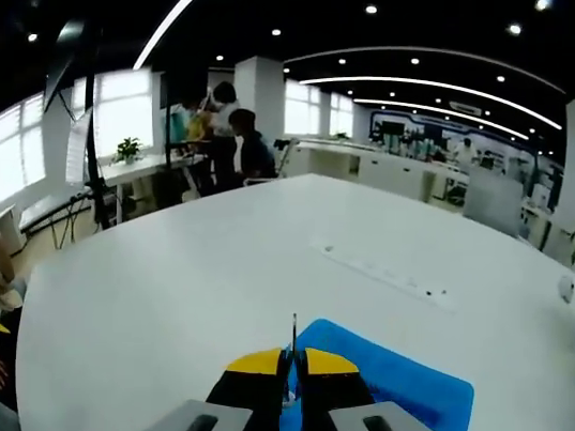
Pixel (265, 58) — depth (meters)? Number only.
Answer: 3.239
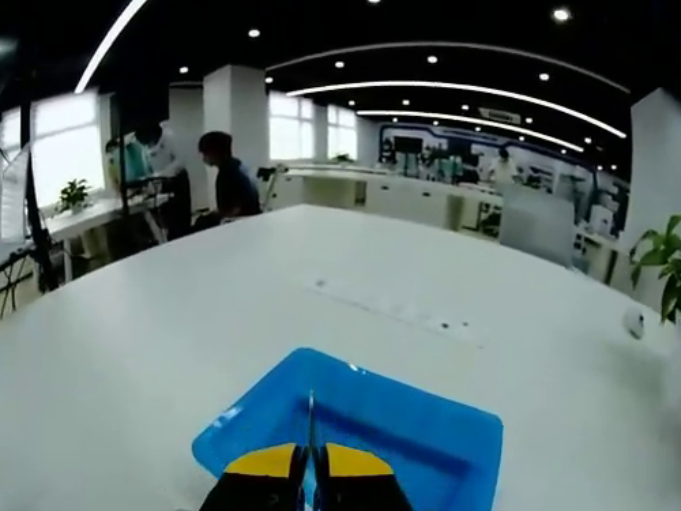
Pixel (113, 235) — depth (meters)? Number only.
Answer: 1.864
